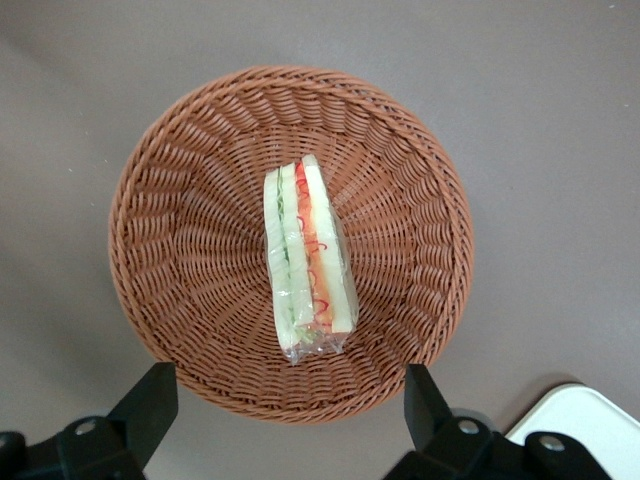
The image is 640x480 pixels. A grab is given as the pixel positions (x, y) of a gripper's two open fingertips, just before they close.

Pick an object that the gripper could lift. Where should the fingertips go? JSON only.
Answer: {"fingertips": [[257, 303], [358, 254]]}

